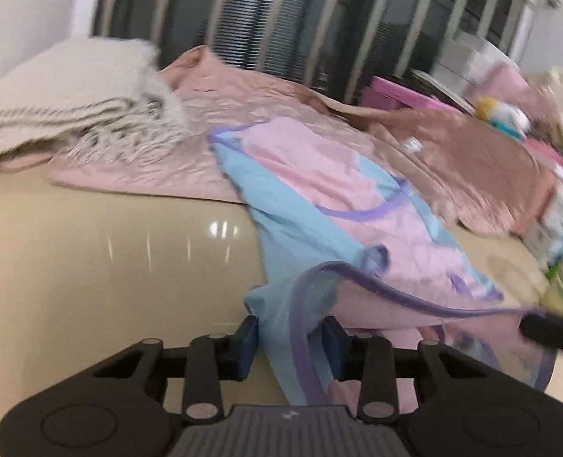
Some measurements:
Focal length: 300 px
Need depth of the spot at pixel [454, 50] from the camera. In inches, please. Tell me briefly.
Answer:
The depth at the spot at pixel [454, 50] is 25.0in.
Now find how far the beige table at [89, 266] is from the spot at pixel [216, 115]. In inches, please. Use a full sentence.
Answer:
A string stretched from the spot at pixel [216, 115] to the beige table at [89, 266] would measure 14.9in.
which one closer to camera, the spot at pixel [443, 84] or the beige table at [89, 266]? Use a full sentence.
Answer:
Of the two, the spot at pixel [443, 84] and the beige table at [89, 266], the one nearest the camera is the beige table at [89, 266].
Tell me how far it is between the spot at pixel [204, 149] and the spot at pixel [454, 50]. In inches, please. Use a full sentence.
Answer:
The estimated distance from the spot at pixel [454, 50] to the spot at pixel [204, 149] is 30.0in.
How long would a straight line from the spot at pixel [379, 372] to the spot at pixel [443, 84] be (inches)? Use a full sentence.
Answer:
A straight line from the spot at pixel [379, 372] to the spot at pixel [443, 84] would be 33.4in long.
Can you tell if the spot at pixel [377, 377] is more than 1in away from the camera? Write 1 for yes and 0 for no.
Answer:
1
